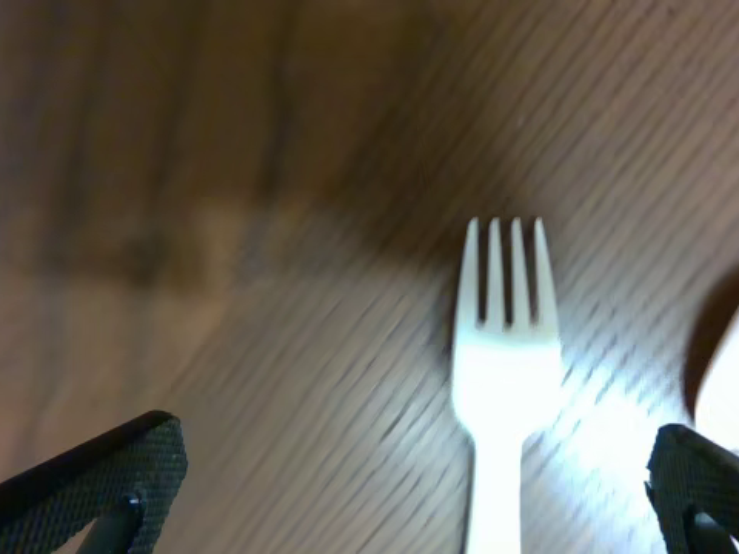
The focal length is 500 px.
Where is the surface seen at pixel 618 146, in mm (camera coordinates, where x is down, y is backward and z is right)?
(-30, -109, 57)

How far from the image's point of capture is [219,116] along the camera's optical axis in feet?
0.375

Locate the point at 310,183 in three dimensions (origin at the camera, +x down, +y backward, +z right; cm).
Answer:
(-2.1, -11.7, -1.3)

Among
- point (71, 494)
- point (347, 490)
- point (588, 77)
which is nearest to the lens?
point (71, 494)

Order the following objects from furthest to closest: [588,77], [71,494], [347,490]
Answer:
[347,490] → [588,77] → [71,494]

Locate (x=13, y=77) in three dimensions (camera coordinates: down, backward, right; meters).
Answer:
(-0.044, -0.115, -0.078)

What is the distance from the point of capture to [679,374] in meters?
0.123

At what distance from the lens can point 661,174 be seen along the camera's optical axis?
0.361 feet

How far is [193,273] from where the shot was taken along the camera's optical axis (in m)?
0.125

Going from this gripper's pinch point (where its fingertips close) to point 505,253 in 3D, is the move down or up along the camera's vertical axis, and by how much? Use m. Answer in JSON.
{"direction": "up", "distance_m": 0.040}

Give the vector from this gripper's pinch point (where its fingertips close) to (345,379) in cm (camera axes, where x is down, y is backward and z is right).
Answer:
(-0.8, -3.6, -1.4)

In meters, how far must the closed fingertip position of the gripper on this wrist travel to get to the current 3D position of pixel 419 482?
0.048

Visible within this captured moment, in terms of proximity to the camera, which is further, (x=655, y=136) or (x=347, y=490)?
(x=347, y=490)

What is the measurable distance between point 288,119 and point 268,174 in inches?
0.52

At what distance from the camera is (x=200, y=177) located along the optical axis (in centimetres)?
11.8

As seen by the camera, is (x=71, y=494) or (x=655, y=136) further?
(x=655, y=136)

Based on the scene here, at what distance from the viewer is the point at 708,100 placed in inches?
4.12

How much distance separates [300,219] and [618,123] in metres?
0.076

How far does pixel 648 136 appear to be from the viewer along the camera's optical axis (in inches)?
4.25

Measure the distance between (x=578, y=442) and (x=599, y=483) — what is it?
0.050 feet

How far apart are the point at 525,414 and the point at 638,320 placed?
0.037m

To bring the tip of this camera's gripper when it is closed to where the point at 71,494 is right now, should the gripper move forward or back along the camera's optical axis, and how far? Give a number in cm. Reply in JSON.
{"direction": "back", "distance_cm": 2.2}

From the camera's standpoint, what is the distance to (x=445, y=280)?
0.397ft

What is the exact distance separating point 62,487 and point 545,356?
99 mm

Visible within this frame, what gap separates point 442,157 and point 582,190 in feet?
0.110

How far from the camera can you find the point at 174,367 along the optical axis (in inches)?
5.21
